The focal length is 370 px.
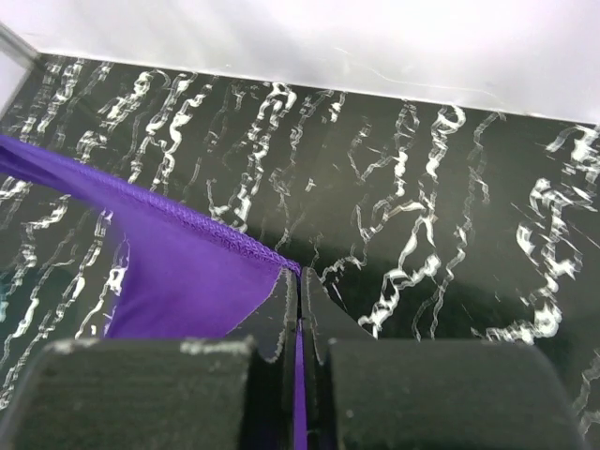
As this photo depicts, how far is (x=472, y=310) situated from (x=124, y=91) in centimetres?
57.2

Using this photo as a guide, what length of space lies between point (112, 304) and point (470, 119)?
467 mm

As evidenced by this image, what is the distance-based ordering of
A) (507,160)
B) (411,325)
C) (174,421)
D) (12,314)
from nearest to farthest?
(174,421), (411,325), (507,160), (12,314)

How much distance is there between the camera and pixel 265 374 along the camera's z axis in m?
0.04

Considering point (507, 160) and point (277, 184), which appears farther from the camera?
point (277, 184)

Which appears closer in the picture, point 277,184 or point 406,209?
point 406,209

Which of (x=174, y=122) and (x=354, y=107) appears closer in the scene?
(x=354, y=107)

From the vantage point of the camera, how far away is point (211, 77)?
1.729 feet

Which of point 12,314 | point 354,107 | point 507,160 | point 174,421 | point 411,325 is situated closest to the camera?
point 174,421

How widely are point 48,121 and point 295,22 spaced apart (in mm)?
463

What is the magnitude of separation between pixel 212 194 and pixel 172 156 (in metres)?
0.09

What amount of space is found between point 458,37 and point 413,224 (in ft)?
0.58

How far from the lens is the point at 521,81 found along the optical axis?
0.35 m

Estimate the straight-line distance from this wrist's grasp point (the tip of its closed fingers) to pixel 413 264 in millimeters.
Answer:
243

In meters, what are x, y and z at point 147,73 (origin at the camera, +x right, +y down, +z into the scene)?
(-0.243, -0.242, 0.567)

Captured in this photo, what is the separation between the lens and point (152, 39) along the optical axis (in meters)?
0.51

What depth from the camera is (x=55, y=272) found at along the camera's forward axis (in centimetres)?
48.5

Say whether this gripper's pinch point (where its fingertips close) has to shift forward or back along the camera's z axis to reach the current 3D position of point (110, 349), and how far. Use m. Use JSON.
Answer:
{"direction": "back", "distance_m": 0.115}

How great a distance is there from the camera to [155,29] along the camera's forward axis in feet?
1.58

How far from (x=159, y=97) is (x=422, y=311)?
0.47m

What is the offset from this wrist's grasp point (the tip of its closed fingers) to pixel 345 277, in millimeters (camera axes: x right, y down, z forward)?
(45, 31, 230)

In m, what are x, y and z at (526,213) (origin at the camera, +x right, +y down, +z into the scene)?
(0.216, -0.015, 0.353)

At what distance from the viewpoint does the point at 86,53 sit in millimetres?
614

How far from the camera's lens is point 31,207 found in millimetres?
538

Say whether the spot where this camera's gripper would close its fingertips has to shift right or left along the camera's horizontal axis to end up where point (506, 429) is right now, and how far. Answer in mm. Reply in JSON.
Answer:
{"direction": "right", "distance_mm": 18}

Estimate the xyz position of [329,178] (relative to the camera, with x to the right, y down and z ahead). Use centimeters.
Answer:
(2.9, -5.8, 42.2)

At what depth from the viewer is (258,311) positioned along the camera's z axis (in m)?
0.10
